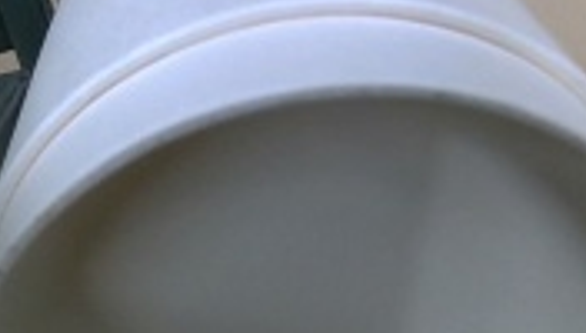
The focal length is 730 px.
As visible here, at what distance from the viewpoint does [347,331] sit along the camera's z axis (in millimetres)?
77

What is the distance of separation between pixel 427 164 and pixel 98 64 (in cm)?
3.1

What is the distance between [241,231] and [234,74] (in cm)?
2.0

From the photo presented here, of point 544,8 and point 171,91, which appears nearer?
point 171,91

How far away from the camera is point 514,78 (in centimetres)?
6.0

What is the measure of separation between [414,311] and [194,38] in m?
0.036

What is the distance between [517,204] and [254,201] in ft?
0.081

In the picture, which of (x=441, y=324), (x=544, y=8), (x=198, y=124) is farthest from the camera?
(x=544, y=8)

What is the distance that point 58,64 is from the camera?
0.069 meters

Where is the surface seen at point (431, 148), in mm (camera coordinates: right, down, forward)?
(12, -2, 68)

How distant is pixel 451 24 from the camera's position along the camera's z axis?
61 millimetres

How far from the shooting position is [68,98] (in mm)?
61

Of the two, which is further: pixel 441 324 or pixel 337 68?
pixel 441 324

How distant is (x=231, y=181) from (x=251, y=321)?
0.052ft

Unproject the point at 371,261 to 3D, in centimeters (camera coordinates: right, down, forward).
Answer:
(0.7, 0.9, 7.3)

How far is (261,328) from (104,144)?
0.097 ft

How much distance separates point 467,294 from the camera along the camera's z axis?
7.6 centimetres

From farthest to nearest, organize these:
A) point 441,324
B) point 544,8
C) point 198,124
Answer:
point 544,8
point 441,324
point 198,124

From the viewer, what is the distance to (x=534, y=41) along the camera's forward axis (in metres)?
0.063

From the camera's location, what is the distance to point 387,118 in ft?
0.218

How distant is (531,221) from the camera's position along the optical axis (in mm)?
72

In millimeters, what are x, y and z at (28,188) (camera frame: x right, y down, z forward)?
(-22, 2, 59)
